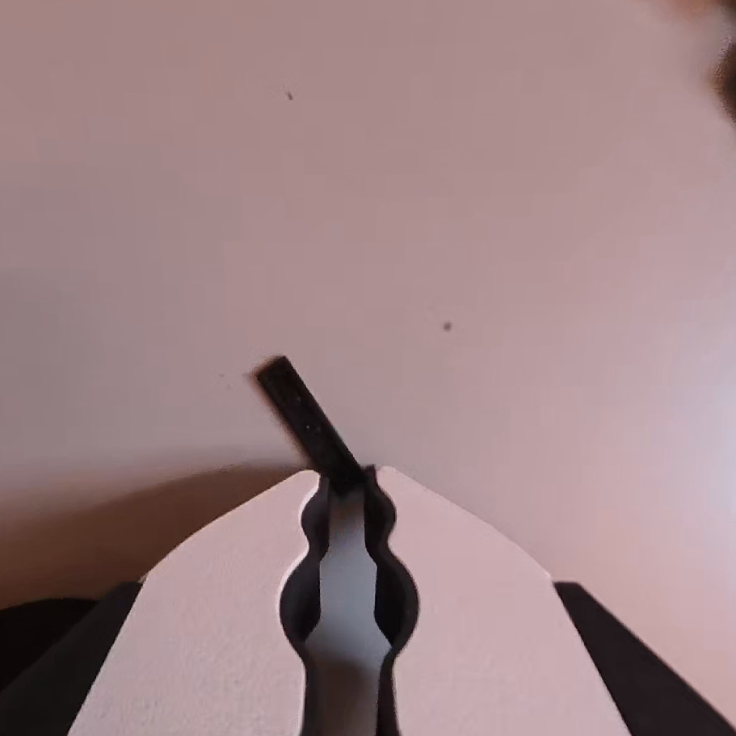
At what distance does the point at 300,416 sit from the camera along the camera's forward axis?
0.145 m

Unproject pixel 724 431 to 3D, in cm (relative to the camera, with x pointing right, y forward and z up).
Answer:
(7.8, 14.5, -1.6)

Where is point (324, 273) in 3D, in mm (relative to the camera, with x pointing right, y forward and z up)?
(-10, 149, 18)

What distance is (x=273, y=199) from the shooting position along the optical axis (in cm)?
15.0

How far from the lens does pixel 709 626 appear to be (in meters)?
0.141

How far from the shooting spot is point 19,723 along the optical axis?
6.6cm

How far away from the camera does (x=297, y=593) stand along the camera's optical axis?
92mm

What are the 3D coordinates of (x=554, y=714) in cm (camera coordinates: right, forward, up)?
(2.2, 6.8, -4.0)

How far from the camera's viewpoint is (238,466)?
0.146 m

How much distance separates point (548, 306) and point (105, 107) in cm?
10.2

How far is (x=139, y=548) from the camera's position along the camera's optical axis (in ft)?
0.472

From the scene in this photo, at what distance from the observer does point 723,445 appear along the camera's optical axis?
145 mm

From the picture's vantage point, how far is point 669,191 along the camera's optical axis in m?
0.149
